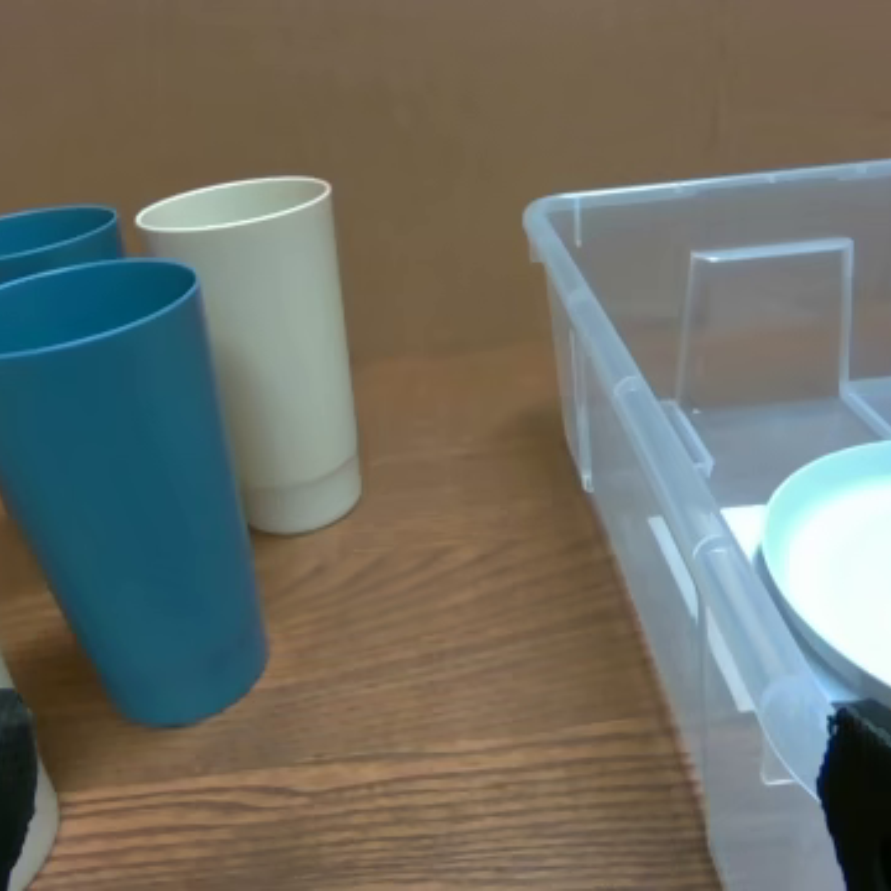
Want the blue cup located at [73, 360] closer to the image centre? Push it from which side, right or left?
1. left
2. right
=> 1. left
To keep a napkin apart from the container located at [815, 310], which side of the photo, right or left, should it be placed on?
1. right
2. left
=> 2. left
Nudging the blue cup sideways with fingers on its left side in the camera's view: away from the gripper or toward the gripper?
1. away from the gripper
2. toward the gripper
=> 2. toward the gripper
